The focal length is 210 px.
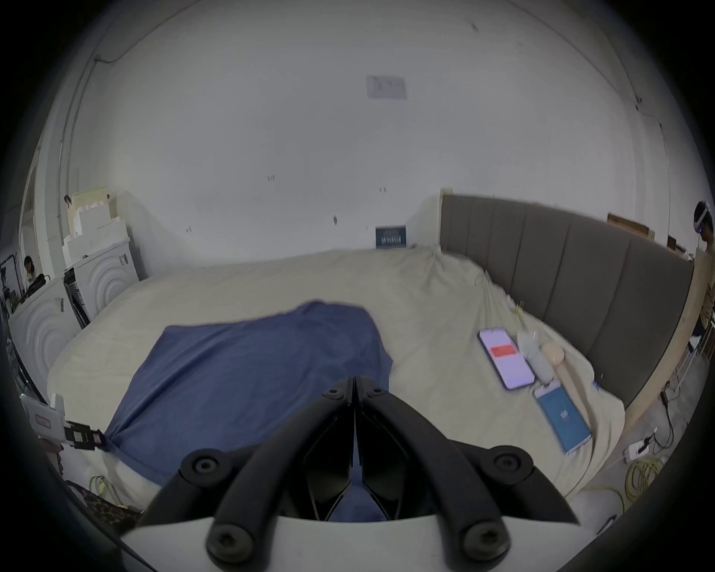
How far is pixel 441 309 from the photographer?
0.531 meters

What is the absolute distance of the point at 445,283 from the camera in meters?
0.663

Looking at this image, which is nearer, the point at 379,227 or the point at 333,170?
the point at 333,170

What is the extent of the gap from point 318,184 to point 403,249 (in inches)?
22.68

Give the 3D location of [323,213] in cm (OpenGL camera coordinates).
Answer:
(-19.0, 40.3, -111.1)

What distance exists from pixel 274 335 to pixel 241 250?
91.0 centimetres

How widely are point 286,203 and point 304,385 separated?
101.3cm

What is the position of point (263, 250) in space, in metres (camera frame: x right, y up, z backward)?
(-0.562, 0.213, -1.168)

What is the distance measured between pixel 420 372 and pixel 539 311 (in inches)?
14.49

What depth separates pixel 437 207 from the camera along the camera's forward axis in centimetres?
112.9

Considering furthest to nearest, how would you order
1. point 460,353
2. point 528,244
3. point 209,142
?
point 209,142, point 528,244, point 460,353

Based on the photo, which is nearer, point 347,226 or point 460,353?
point 460,353

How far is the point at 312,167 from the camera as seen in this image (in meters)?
1.003

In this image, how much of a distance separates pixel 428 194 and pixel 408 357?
1012mm

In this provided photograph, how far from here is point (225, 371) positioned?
0.371m

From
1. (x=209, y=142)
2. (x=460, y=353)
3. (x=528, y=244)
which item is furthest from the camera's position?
(x=209, y=142)

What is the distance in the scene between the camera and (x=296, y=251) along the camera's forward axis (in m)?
1.185

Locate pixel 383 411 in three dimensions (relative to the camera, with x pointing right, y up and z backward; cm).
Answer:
(1.0, -4.7, -7.1)

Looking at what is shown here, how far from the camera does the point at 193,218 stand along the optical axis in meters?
1.039

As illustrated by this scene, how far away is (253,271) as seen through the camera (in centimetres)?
94.2

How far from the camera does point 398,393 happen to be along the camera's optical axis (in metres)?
0.329

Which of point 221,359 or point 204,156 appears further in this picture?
point 204,156

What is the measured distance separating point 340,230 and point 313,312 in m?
0.746
